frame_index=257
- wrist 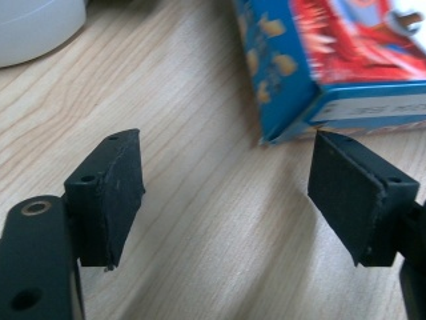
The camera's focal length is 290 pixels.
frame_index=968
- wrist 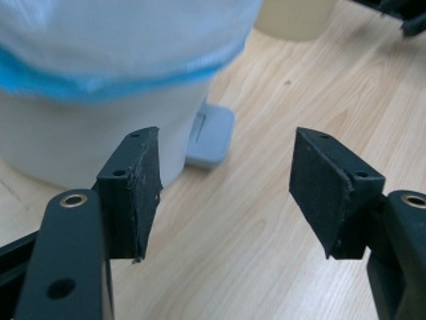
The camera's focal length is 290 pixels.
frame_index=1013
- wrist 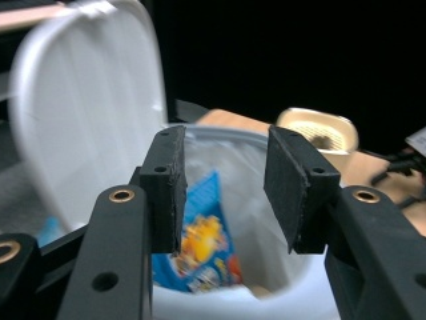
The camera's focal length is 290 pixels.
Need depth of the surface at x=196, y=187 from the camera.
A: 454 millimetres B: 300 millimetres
B
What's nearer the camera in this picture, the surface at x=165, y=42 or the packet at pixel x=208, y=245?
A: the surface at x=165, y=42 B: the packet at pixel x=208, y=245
B
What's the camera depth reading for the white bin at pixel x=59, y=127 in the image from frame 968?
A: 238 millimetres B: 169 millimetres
B
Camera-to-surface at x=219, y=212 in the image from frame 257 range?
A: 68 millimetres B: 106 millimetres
B
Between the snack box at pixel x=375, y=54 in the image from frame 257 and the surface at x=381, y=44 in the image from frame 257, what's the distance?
4 millimetres
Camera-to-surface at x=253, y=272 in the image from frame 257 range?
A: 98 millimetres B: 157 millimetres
A
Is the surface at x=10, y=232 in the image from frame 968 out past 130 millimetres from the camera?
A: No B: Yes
B
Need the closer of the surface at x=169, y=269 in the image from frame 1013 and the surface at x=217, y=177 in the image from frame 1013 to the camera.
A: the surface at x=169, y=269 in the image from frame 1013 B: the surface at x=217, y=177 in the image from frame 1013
A
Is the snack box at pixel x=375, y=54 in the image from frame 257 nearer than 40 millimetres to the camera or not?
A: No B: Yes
A
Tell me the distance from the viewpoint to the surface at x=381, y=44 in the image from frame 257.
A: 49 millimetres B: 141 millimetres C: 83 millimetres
C
